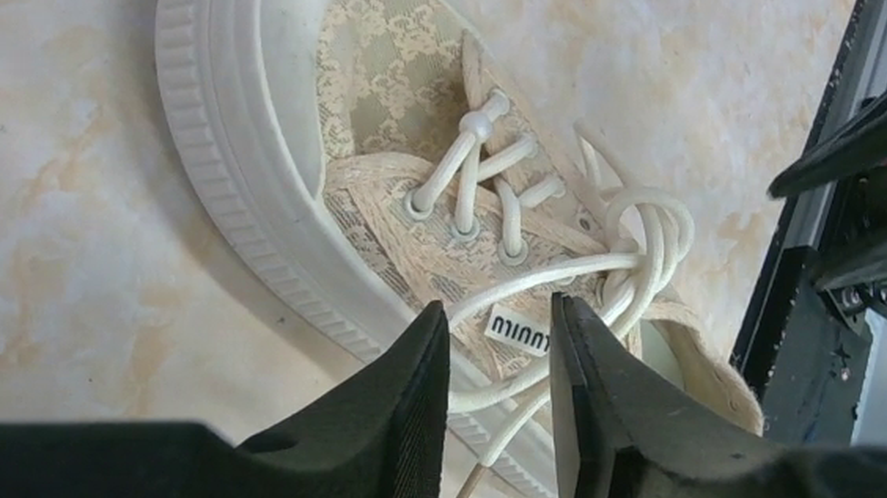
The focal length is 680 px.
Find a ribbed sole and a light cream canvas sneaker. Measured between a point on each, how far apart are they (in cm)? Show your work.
Ribbed sole: at (180, 30), depth ≈ 17.2 cm
Light cream canvas sneaker: at (387, 186), depth ≈ 18.5 cm
Offset in the image plane ≈ 6.4 cm
Depth offset = 18.5 - 17.2 = 1.3 cm
Straight-line distance = √(offset in the image plane² + depth offset²) = √(6.4² + 1.3²) = 6.5 cm
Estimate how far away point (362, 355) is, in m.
0.220
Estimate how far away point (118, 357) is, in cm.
18.1
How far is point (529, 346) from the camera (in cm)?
19.9
